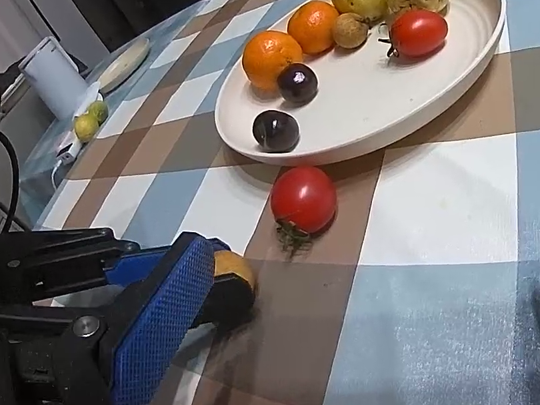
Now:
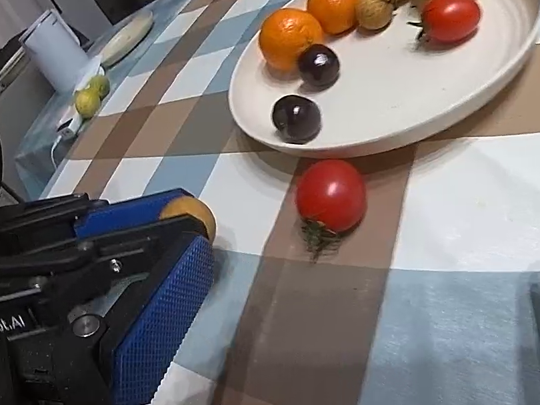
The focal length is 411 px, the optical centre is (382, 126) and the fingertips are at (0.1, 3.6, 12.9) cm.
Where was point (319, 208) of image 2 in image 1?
[291, 210]
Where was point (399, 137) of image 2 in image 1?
[364, 142]
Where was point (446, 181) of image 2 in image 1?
[411, 183]
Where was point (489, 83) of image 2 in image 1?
[446, 90]
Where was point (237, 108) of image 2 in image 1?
[222, 125]
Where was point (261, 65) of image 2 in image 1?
[246, 85]
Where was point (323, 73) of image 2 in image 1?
[301, 90]
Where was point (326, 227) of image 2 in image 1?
[297, 227]
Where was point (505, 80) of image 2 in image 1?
[463, 87]
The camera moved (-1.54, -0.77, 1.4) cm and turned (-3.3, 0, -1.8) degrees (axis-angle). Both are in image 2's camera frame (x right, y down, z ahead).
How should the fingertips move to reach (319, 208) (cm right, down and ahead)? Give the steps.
In image 1: (291, 210)
Lens distortion: too large to triangulate
Estimated depth ≈ 16.3 cm
Right of the camera = (x − centre x) × depth ÷ focal length = (319 − 382) × 16.3 ÷ 411 = -2.5 cm
Down from the camera = (y − centre y) × depth ÷ focal length = (208 − 126) × 16.3 ÷ 411 = 3.3 cm
From the fingertips = (right, down, depth) − fingertips = (-2.5, 3.3, 16.3) − (0.1, 3.6, 12.9) = (-2.6, -0.3, 3.4) cm
If I closed now, would that point be between the fingertips? no
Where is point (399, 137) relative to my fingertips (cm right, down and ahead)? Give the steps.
In image 1: (364, 142)
Lens distortion: small
With the camera's turn undone = (364, 142) rotated by (3.3, 0, 1.8) degrees = (364, 118)
Shift in x = 364 − 399 = -35 px
Pixels from centre = 364 − 382 = -18 px
Depth = (focal length × move right − pixels from centre × move ahead) ÷ shift = (411 × (-1.54) − (-18) × 1.4) ÷ (-35) = (-632.94 − (-25.2)) ÷ (-35) = -607.74 ÷ (-35) = 17.4 cm
Right of the camera = (x − centre x) × depth ÷ focal length = (399 − 382) × 17.4 ÷ 411 = 0.7 cm
Down from the camera = (y − centre y) × depth ÷ focal length = (137 − 126) × 17.4 ÷ 411 = 0.5 cm
From the fingertips = (right, down, depth) − fingertips = (0.7, 0.5, 17.4) − (0.1, 3.6, 12.9) = (0.6, -3.1, 4.5) cm
If I closed now, would that point be between the fingertips? no
